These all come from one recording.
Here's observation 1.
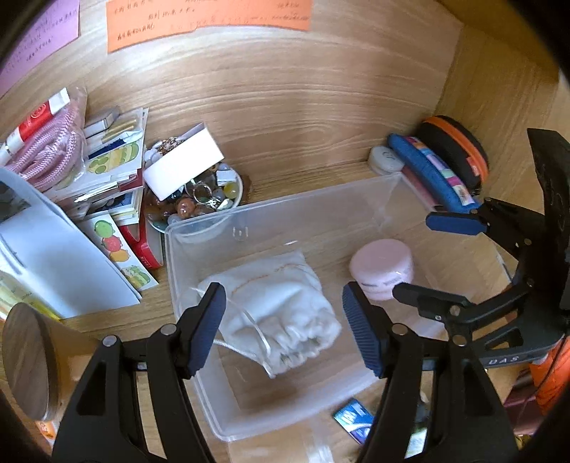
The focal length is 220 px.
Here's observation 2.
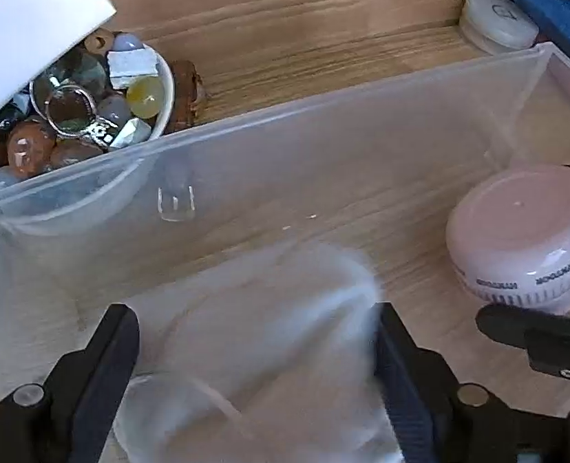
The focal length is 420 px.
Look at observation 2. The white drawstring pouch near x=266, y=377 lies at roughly 10.6 centimeters from the camera.
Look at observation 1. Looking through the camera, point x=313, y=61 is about 19.9 centimeters away.
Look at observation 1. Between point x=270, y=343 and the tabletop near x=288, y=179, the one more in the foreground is point x=270, y=343.
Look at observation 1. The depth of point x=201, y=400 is 9.0 centimeters.
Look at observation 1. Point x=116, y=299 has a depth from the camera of 16.8 centimeters.
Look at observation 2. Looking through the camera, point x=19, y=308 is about 11.0 centimeters away.
